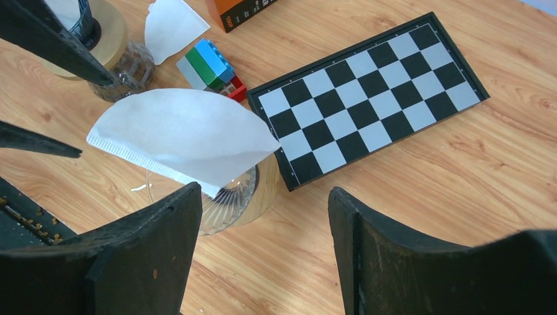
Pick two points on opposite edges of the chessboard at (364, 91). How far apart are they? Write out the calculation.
Real span ~ 15.9 cm
Opposite edges: (345, 48), (389, 144)
Apparent span = sqrt((389 - 345)**2 + (144 - 48)**2) = 106 px
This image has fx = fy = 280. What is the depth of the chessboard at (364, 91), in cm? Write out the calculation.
Distance = focal length * real span / apparent span = 280 * 15.9 / 106 = 42.0 cm
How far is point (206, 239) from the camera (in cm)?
41.3
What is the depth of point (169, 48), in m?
0.480
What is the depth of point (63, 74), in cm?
35.6
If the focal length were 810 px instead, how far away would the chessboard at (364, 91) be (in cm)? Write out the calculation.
Distance = focal length * real span / apparent span = 810 * 15.9 / 106 = 121.5 cm
